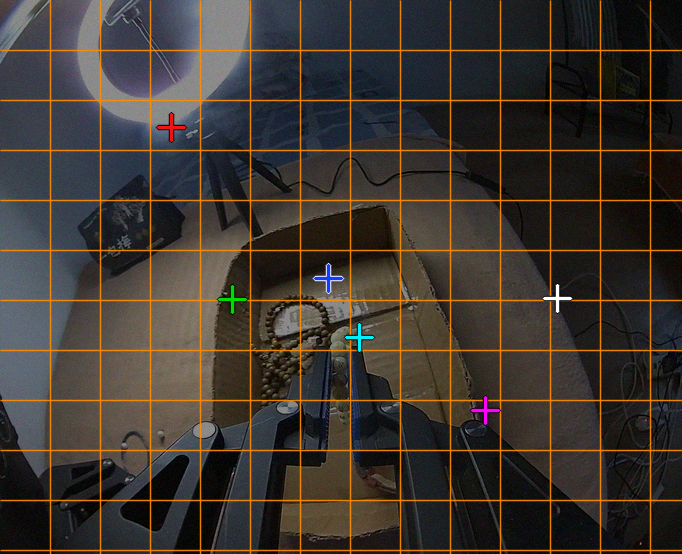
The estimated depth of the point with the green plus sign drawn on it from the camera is 248 millimetres.
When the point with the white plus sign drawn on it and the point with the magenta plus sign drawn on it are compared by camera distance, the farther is the point with the white plus sign drawn on it.
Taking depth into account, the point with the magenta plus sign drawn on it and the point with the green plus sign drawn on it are 250 millimetres apart.
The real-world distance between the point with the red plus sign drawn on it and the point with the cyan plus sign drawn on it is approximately 1145 millimetres.
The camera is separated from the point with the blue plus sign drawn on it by 292 millimetres.
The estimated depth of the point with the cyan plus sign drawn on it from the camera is 244 millimetres.
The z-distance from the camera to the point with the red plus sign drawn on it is 830 millimetres.
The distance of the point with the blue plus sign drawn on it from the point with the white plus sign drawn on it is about 594 millimetres.
